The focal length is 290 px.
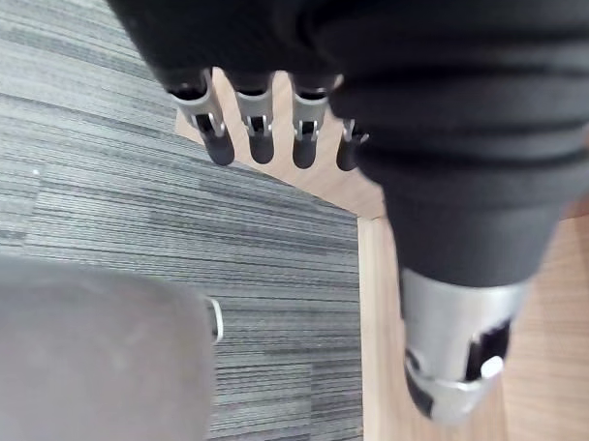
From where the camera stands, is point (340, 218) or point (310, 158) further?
point (340, 218)

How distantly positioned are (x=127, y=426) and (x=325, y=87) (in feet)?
0.377

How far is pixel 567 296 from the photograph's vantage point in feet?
1.886

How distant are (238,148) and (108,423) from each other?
460 mm

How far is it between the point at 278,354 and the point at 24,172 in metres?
0.502

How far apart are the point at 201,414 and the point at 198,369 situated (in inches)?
0.55

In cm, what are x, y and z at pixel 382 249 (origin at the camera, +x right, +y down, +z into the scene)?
(18.7, 6.0, 61.7)

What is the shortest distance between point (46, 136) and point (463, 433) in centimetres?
94.8

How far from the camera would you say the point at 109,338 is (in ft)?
0.265

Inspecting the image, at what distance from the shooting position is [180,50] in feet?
0.227

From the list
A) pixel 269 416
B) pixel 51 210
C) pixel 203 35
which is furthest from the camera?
pixel 269 416

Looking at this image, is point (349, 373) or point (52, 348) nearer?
point (52, 348)

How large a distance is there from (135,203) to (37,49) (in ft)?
1.004

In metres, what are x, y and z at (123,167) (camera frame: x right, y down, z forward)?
(-0.291, -0.090, 0.512)

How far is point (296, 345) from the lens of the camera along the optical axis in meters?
0.560

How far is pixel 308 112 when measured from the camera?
0.119 m

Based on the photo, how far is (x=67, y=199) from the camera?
46.7 cm

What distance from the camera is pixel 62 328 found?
7.6 cm

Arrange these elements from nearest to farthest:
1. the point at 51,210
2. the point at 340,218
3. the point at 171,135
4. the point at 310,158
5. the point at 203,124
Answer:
the point at 203,124
the point at 310,158
the point at 51,210
the point at 171,135
the point at 340,218

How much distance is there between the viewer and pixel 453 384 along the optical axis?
0.070 metres

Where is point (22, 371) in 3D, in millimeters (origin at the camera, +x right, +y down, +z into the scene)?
(-63, 35, 68)

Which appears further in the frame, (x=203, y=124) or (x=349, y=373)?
(x=349, y=373)

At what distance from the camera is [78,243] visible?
0.458 m
